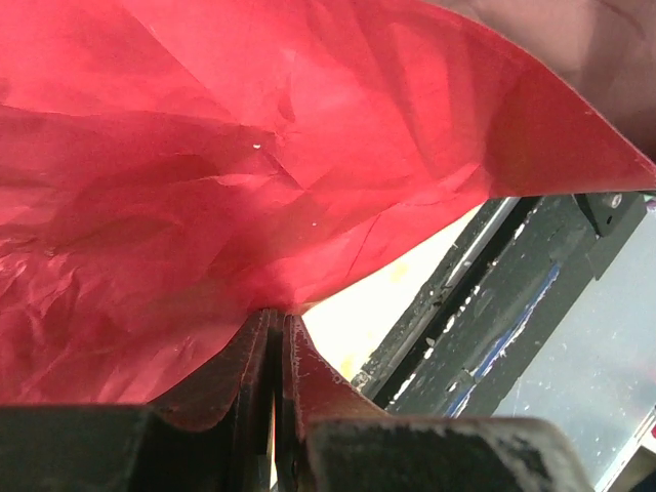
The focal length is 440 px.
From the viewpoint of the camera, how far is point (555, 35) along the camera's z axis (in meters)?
0.170

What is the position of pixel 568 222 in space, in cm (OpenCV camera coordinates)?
(15.6, -1.5, 29.8)

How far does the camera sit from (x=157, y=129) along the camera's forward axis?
11.2 centimetres

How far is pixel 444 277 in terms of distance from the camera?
0.252 m

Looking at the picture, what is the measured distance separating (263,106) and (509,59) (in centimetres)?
9.1

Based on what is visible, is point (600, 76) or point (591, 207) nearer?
point (600, 76)

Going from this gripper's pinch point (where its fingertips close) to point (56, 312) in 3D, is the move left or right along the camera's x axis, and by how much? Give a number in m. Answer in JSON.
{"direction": "left", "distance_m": 0.057}

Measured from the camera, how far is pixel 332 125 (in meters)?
0.138

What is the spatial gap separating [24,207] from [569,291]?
342 millimetres

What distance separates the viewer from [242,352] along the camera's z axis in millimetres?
100

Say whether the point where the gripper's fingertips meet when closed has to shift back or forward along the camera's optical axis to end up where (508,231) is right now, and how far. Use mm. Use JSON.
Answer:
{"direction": "forward", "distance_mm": 122}

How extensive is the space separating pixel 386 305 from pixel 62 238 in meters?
0.159

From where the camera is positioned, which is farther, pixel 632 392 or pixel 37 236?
pixel 632 392

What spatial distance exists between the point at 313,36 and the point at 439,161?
6.4cm

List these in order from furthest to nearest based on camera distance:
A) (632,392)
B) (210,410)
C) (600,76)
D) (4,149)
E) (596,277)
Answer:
(632,392)
(596,277)
(600,76)
(4,149)
(210,410)

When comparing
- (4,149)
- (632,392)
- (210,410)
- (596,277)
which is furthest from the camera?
(632,392)

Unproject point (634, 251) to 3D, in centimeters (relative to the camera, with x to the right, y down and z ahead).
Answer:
(24.9, 0.5, 37.3)

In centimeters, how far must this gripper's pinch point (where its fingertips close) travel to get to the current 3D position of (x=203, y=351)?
2.8

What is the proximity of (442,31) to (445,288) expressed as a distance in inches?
5.80

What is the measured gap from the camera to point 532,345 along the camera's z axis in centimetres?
33.2

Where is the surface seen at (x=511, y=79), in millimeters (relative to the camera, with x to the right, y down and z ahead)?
(65, -59, 161)

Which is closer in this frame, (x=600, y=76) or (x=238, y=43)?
(x=238, y=43)

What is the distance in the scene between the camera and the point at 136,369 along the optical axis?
13.9 cm

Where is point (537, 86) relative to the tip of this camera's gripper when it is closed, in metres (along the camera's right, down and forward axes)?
(0.091, -0.082, 0.014)

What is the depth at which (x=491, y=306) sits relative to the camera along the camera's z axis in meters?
0.284

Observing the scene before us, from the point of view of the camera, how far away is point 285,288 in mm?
151

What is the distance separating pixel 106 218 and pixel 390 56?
0.099 m
